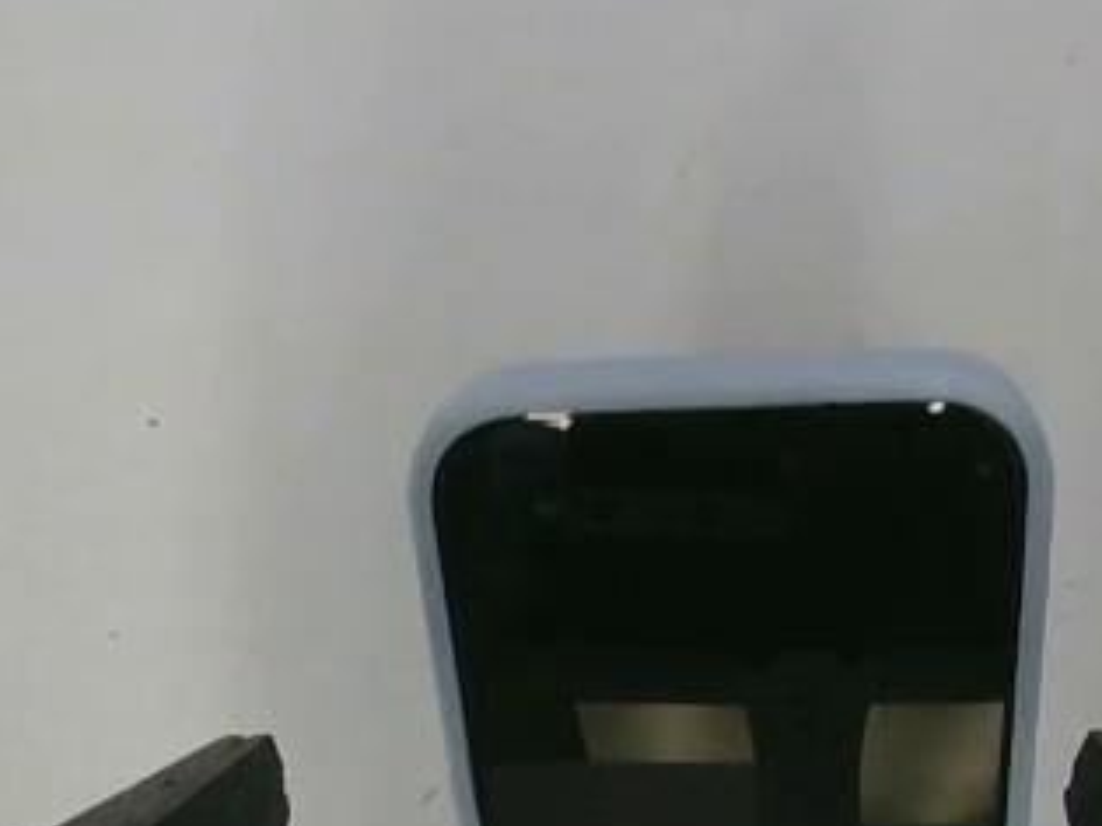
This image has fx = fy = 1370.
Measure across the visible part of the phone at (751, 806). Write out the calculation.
True size ≈ 7.4 cm
Edge pixels: (463, 806), (1030, 806)
Size in pixels = 1030 - 463 = 567 px
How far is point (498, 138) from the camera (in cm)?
33.2
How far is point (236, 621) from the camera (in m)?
0.32
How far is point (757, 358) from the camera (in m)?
0.32
